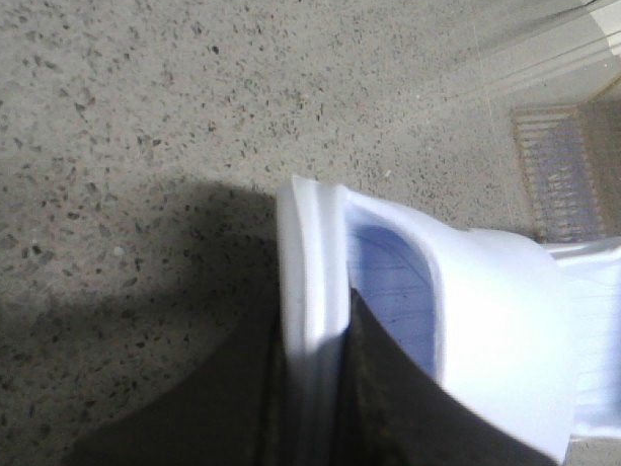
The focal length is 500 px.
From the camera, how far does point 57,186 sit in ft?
0.415

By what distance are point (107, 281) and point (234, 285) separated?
4.2 centimetres

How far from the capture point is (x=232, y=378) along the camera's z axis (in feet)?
0.257

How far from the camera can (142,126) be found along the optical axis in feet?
0.485

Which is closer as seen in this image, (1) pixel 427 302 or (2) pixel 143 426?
(2) pixel 143 426

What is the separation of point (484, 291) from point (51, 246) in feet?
0.417

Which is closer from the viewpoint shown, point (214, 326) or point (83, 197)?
point (83, 197)

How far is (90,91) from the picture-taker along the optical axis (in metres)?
0.138

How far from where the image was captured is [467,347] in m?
0.154

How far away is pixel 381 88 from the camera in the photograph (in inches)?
10.16

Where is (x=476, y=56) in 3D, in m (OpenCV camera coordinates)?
(0.127, -0.136, 0.376)

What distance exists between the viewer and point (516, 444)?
2.55 inches

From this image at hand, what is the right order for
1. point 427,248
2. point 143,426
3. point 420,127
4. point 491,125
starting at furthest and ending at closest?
point 491,125, point 420,127, point 427,248, point 143,426

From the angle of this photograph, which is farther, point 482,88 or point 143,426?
point 482,88

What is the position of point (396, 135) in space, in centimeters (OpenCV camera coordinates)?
(4.5, -5.2, 26.0)

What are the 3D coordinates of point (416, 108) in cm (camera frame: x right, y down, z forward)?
(6.1, -7.2, 28.4)

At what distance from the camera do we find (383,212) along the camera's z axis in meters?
0.149

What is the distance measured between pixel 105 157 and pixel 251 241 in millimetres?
55

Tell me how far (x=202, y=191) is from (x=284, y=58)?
0.256ft

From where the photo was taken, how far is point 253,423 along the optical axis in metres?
0.064

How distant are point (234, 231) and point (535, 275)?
115 mm

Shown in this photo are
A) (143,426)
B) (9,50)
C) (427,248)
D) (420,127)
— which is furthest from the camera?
(420,127)

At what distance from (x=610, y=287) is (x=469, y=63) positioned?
18.4cm
